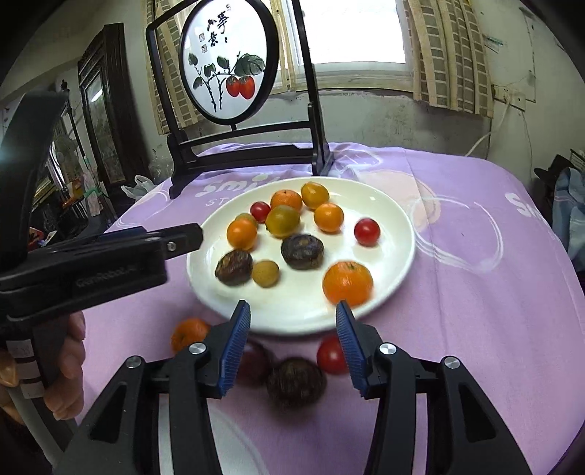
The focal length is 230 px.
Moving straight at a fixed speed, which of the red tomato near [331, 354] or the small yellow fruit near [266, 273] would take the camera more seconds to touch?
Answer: the small yellow fruit
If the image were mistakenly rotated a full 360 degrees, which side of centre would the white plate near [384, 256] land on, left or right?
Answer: right
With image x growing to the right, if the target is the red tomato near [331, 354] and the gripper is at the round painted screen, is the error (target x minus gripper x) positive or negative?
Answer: positive
